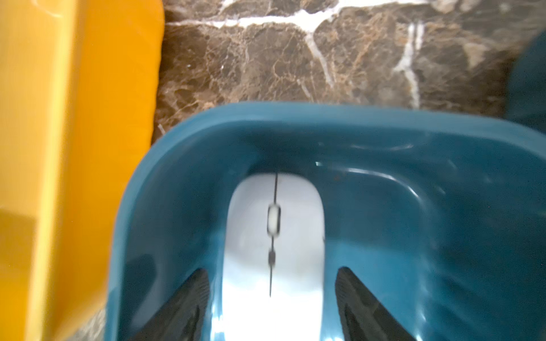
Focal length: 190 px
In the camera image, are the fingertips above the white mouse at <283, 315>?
Yes.
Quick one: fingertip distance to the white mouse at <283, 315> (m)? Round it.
0.02 m, roughly.
